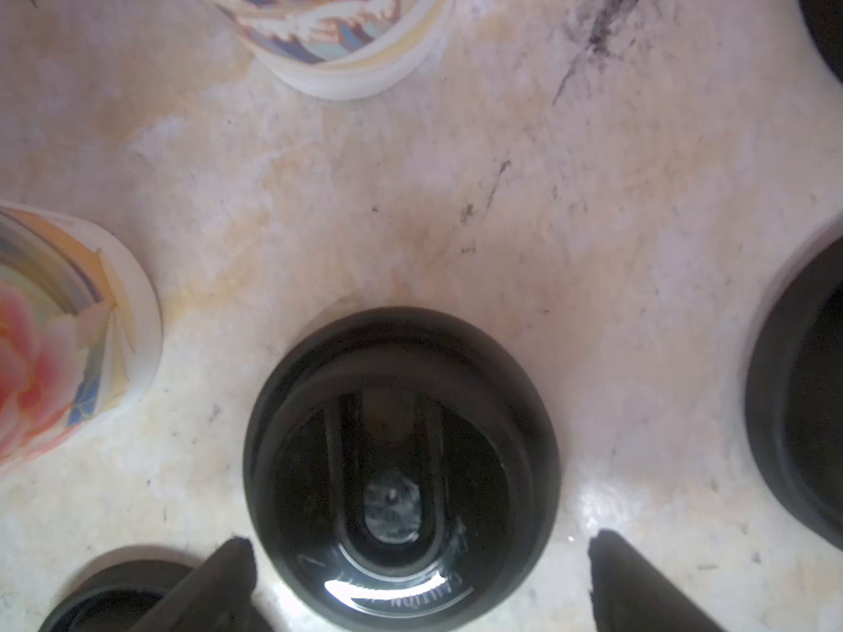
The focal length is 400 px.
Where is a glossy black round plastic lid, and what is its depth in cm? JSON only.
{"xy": [403, 457], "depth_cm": 10.4}
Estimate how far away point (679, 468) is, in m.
0.114
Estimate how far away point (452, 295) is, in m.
0.113
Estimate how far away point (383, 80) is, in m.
0.103
